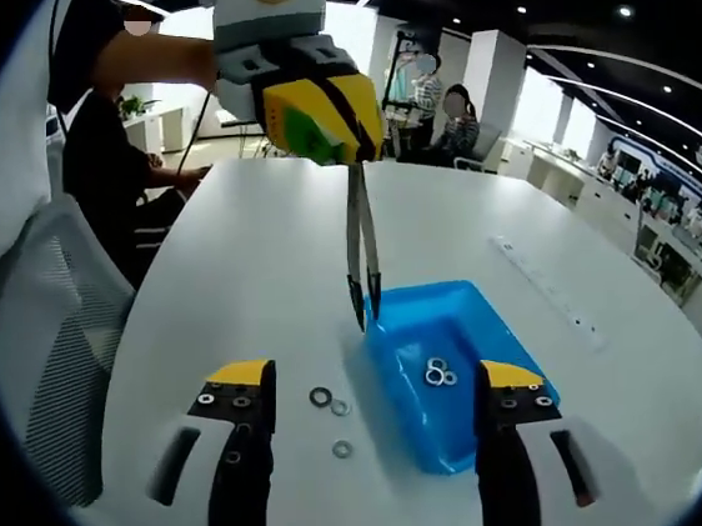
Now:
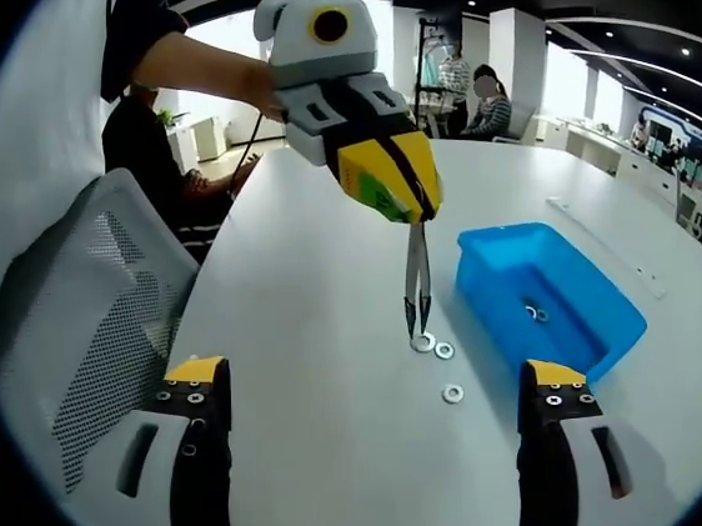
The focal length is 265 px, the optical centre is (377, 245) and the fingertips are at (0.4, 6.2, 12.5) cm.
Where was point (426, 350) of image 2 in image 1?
[323, 404]
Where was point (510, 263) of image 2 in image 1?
[425, 319]
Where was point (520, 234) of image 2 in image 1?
[436, 293]
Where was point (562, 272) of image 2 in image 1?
[478, 332]
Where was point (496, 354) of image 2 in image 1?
[392, 414]
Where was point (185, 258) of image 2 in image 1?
[122, 284]
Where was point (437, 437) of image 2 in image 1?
[326, 492]
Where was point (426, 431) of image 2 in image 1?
[316, 480]
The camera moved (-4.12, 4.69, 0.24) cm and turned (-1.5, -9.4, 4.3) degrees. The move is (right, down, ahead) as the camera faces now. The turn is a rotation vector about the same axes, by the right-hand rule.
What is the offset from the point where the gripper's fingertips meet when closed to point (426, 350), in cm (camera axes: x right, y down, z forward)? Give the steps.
Same point in image 1: (323, 404)
Lens distortion: too large to triangulate
Estimated depth ≈ 18.9 cm
Right of the camera ≈ 3.8 cm
Down from the camera ≈ 8.0 cm
Offset = (right, down, depth) − fingertips = (3.8, 8.0, 18.9) − (0.4, 6.2, 12.5) = (3.4, 1.8, 6.4) cm
Is that point where the fingertips would close? no
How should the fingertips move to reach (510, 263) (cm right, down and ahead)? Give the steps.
Same point in image 1: (425, 319)
Lens distortion: small
With the camera's turn undone = (425, 319) rotated by (1.5, 9.4, -4.3) degrees = (477, 309)
Disparity in y = 309 − 263 = 46 px
Pixels from centre = 309 − 245 = 64 px
Depth = (focal length × move down − pixels from centre × move ahead) ÷ disparity = (265 × 4.69 − 64 × 0.24) ÷ 46 = (1242.85 − 15.36) ÷ 46 = 1227.49 ÷ 46 = 26.7 cm
Right of the camera ≈ 14.7 cm
Down from the camera ≈ 1.9 cm
Offset = (right, down, depth) − fingertips = (14.7, 1.9, 26.7) − (0.4, 6.2, 12.5) = (14.3, -4.3, 14.2) cm
Is that point where the fingertips would close? no
